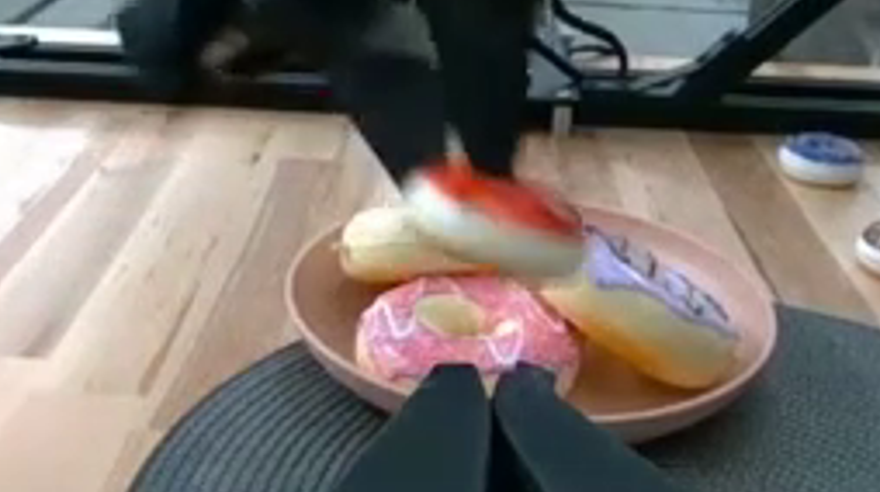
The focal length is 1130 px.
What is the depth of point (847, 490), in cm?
37.5
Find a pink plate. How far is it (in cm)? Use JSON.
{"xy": [632, 407], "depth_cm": 39.9}
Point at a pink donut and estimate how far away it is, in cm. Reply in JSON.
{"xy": [452, 320], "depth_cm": 40.7}
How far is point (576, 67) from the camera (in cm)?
76.6
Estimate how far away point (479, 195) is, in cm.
29.5
